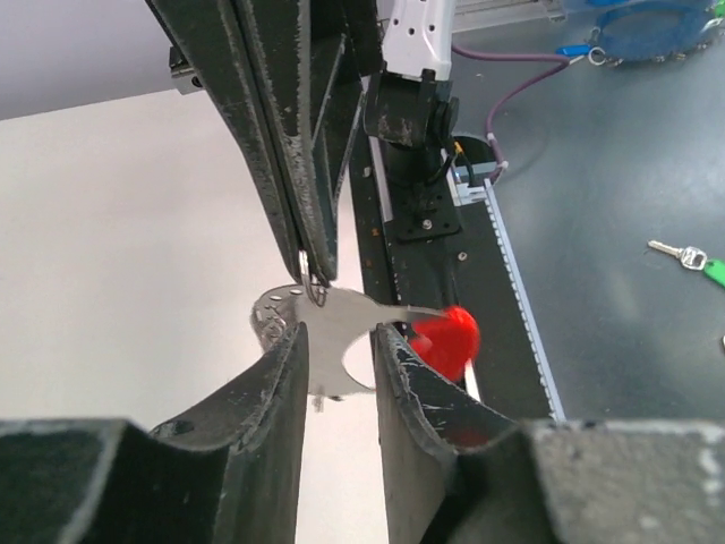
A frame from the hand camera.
**I want to know how far the spot at pixel <340, 152> is from the camera. I need it in inches. Use a full sentence.**
The distance from the camera to the spot at pixel <340, 152> is 6.6 inches.

**What's the distance to the spot at pixel <391, 130> from the camera position, in inches? Use a full sentence.**
From the viewpoint of this photo, the spot at pixel <391, 130> is 18.9 inches away.

**depth from camera for the spot at pixel <195, 309>
I need it in inches. Use a full sentence.**
In this image, the depth of the spot at pixel <195, 309> is roughly 21.1 inches.

**Could you tell me how far apart the spot at pixel <391, 130> and the spot at pixel <557, 350> really are, in inches? Reply in plain English.**
Straight-line distance, the spot at pixel <391, 130> to the spot at pixel <557, 350>: 10.5 inches.

